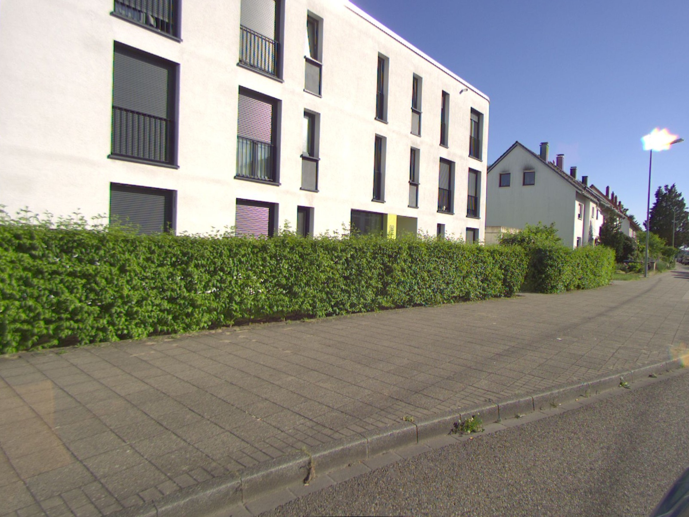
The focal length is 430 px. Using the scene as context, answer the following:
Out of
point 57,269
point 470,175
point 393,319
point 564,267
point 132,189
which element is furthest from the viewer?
point 470,175

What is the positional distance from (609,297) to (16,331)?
1443 centimetres

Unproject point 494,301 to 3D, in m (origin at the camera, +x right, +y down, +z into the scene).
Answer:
(3.84, 1.07, 10.85)

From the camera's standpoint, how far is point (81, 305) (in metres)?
5.51

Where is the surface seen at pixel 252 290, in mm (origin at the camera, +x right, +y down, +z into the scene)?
(-1544, 522, 7322)

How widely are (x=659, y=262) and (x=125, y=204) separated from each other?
40.8 metres

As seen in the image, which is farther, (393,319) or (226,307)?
(393,319)

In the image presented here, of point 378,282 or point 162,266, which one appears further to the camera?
point 378,282

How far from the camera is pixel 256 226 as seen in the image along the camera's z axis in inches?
474

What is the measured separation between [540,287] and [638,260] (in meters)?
25.0

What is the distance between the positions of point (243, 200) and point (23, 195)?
4820 mm

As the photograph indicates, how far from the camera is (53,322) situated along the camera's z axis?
5387 mm

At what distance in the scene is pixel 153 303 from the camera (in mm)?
6152

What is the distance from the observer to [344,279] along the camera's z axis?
833cm

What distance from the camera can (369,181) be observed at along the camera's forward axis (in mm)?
15147

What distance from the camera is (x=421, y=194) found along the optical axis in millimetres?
17597

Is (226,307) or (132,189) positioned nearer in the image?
(226,307)

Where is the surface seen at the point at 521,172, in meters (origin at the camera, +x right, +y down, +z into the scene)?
(15.54, -7.23, 36.86)

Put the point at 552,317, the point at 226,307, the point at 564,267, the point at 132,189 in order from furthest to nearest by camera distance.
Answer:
the point at 564,267
the point at 132,189
the point at 552,317
the point at 226,307

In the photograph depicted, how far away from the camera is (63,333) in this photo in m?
5.52

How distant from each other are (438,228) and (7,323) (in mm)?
15960

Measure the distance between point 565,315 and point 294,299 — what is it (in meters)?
5.74

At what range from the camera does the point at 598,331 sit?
291 inches
